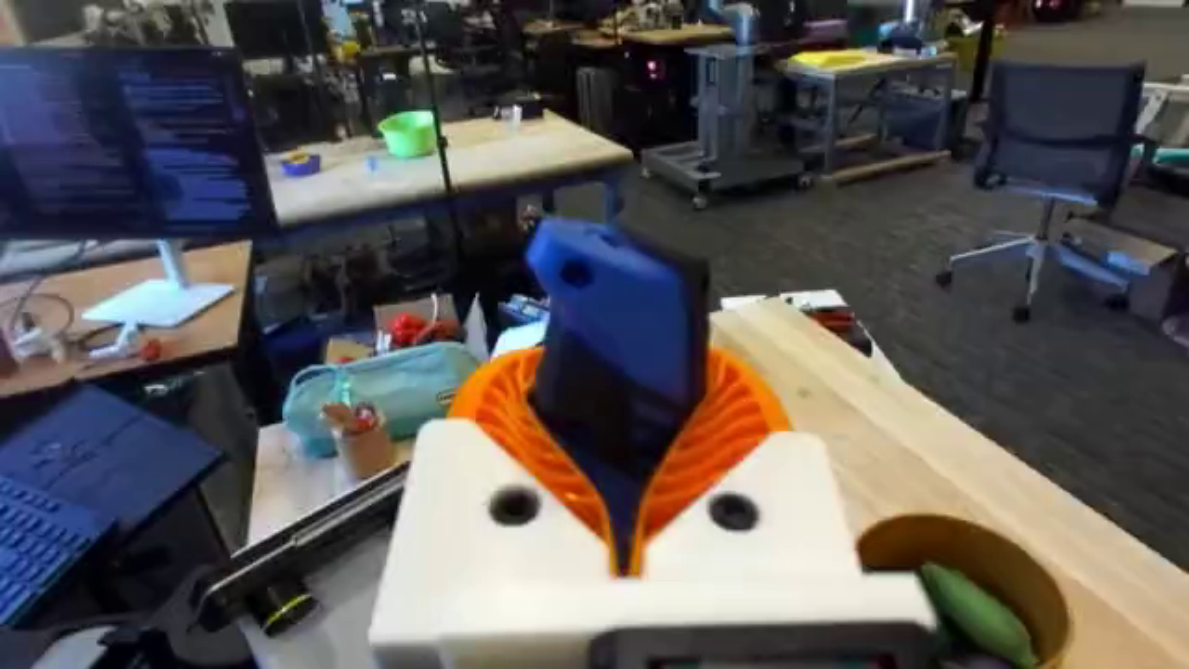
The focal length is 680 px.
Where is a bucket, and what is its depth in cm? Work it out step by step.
Position in the image: (405, 129)
Edges: (385, 138), (433, 130)
Apparent size = sqrt((433 - 385)^2 + (138 - 130)^2) = 49 px
True size ≈ 17.9 cm
Depth = focal length * true size / apparent size = 680 * 17.9 / 49 = 248.4 cm
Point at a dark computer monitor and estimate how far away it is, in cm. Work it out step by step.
Position in the image: (130, 149)
Edges: (138, 49), (138, 236)
Apparent size = 236 - 49 = 187 px
True size ≈ 37.4 cm
Depth = focal length * true size / apparent size = 680 * 37.4 / 187 = 136.0 cm
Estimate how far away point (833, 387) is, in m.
0.843
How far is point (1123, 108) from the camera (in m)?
2.309
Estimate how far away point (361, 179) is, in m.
2.310
